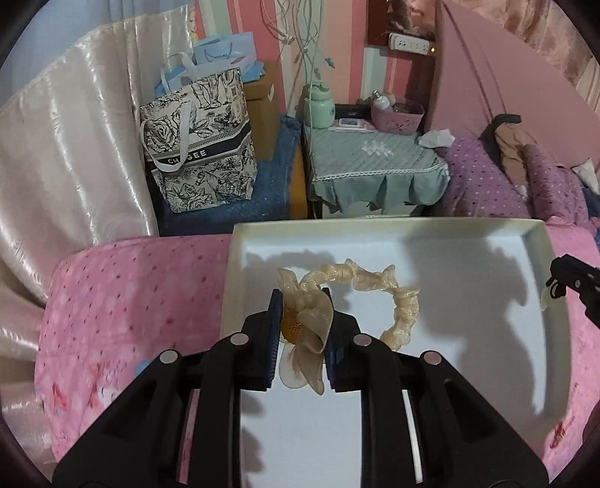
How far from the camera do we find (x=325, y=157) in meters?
0.689

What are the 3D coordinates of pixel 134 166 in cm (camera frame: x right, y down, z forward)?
(-26.8, -11.8, 29.4)

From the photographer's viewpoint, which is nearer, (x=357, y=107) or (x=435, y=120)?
(x=435, y=120)

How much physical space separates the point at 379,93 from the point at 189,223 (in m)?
0.774

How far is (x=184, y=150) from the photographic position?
39.3 centimetres

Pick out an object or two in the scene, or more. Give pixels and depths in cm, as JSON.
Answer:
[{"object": "white tray", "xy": [469, 263], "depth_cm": 17.3}, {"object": "cream scrunchie", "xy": [375, 297], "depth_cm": 16.8}]

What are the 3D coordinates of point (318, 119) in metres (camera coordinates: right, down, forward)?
(0.068, -0.421, 0.742)

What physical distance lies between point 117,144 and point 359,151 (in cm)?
66.3

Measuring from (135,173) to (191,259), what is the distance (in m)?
0.240

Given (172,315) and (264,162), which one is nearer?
(172,315)

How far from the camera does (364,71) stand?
0.655 meters

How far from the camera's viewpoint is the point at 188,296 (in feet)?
0.552

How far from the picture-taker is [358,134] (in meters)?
0.746

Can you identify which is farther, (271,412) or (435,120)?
(435,120)

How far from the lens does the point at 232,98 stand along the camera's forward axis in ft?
1.312

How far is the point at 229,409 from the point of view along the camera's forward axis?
0.151ft

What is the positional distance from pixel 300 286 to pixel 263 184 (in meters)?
0.529

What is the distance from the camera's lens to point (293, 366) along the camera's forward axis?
0.352 feet
